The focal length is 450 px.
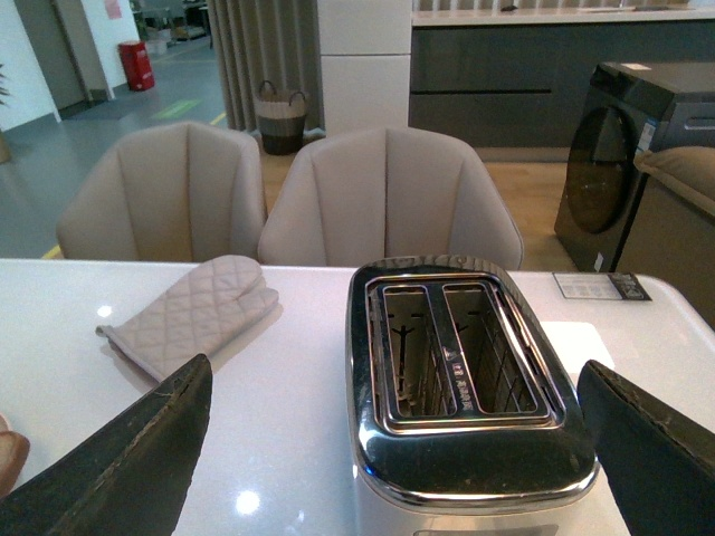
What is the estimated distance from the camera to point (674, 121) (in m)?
1.512

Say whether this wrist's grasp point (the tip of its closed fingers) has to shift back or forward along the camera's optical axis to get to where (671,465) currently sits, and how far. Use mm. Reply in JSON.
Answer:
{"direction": "back", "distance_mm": 27}

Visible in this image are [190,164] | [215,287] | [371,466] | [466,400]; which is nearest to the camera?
[371,466]

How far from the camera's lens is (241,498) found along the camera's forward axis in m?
0.436

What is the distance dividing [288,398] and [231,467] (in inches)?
4.15

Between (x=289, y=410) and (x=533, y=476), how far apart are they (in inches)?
13.32

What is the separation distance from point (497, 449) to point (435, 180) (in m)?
0.688

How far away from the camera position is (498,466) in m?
0.250

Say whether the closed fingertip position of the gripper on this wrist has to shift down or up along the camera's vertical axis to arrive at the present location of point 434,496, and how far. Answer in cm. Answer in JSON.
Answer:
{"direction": "down", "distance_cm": 9.8}

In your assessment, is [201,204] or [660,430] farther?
[201,204]

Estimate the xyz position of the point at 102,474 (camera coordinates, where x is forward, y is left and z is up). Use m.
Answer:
(0.064, 0.037, -0.029)

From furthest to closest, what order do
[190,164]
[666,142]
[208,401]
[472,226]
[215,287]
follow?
[666,142], [190,164], [472,226], [215,287], [208,401]

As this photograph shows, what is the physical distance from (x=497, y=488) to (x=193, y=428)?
0.676ft

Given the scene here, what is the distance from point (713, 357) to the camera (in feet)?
1.941

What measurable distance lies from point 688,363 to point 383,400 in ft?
1.686

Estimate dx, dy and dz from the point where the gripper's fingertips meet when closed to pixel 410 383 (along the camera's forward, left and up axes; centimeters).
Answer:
(35.3, -4.6, -9.0)

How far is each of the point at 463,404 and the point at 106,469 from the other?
25.3 cm

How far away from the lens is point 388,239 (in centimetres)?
93.7

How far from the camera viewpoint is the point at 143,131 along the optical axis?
96.9 centimetres

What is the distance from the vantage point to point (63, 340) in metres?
0.637

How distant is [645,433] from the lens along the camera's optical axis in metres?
0.079

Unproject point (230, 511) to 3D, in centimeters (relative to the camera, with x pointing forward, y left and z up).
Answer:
(42.4, 12.2, -23.0)

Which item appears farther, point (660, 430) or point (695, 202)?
point (695, 202)

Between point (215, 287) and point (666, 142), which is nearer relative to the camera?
point (215, 287)

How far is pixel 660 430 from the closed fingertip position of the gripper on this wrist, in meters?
0.051

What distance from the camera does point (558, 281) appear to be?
2.423 feet

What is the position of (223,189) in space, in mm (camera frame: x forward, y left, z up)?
(933, 280, 176)
